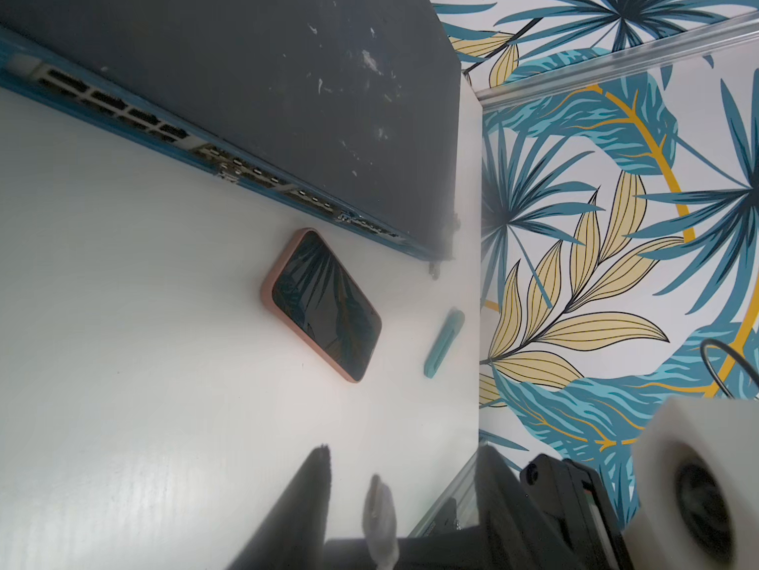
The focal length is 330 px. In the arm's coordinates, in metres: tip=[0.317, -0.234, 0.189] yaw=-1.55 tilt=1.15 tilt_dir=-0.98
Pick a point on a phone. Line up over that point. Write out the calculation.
Phone: pixel (311, 293)
Spot straight below the gripper: (115, 381)
Gap right in the image: about 0.128 m
Gap up in the image: about 0.041 m
Image right, in the arm's axes = (cos(yaw), sin(yaw)) = (cos(-1.55), sin(-1.55)) = (0.021, -1.000)
Image up, in the arm's axes = (-sin(yaw), cos(yaw)) = (1.000, 0.021)
Move = gap right * image right + gap up * image up = 0.128 * (0.021, -1.000) + 0.041 * (1.000, 0.021) = (0.044, -0.127) m
New position = tip + move = (0.317, -0.234) + (0.044, -0.127) = (0.361, -0.361) m
Distance to move = sqrt(0.044^2 + (-0.127)^2) = 0.134 m
Lined up before moving (within 0.02 m)? 0.134 >= 0.02, so no
